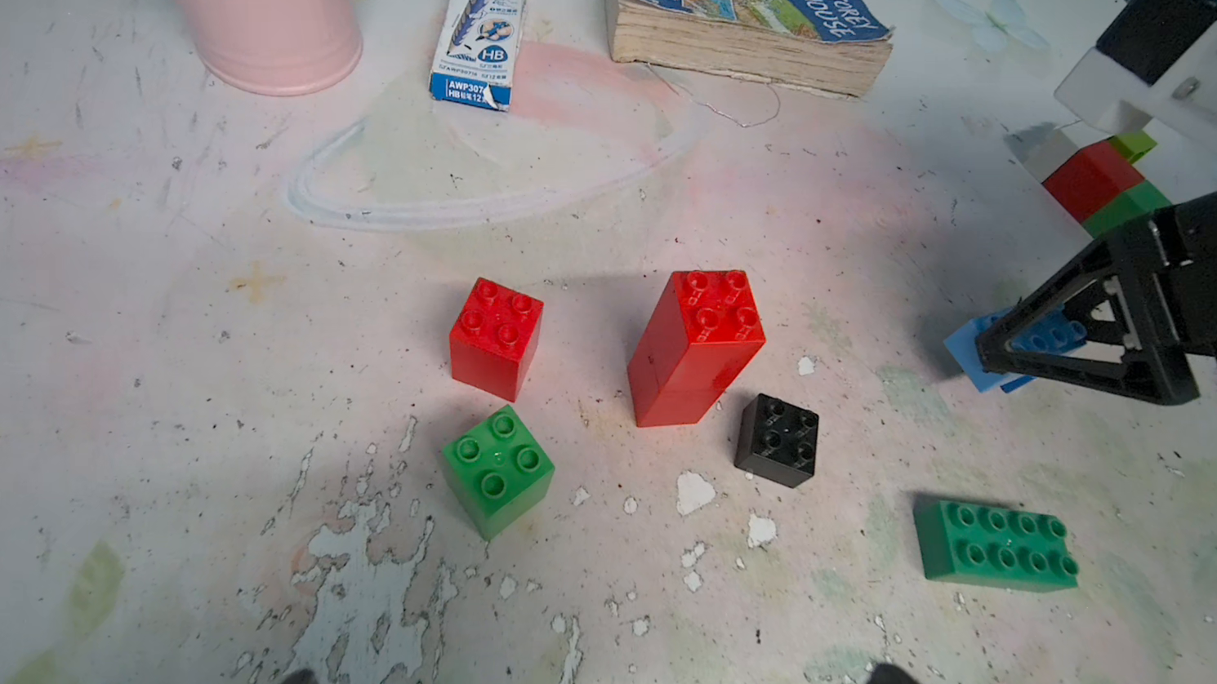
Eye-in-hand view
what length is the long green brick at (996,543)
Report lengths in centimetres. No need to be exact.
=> 7 cm
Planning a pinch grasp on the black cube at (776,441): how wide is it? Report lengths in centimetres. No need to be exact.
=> 4 cm
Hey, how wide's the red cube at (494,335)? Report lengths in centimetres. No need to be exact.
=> 4 cm
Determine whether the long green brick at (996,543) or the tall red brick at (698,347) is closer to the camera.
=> the tall red brick
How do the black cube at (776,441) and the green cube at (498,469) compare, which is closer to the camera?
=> the green cube
